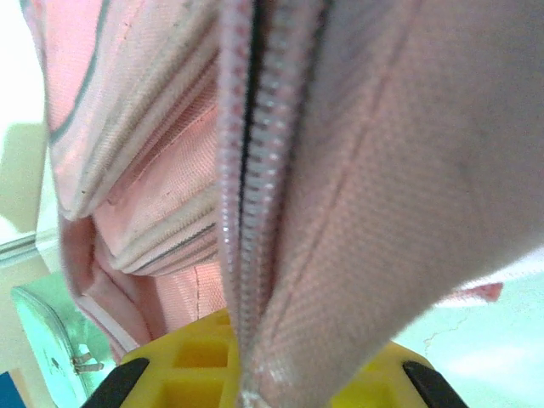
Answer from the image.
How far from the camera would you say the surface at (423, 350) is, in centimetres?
20.1 cm
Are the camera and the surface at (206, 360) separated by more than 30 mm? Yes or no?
yes
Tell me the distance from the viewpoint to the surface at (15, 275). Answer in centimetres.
72.9 cm
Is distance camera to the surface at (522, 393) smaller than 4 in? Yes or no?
no
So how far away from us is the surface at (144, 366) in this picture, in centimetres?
6.1 cm
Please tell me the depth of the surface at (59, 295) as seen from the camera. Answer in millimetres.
495 mm
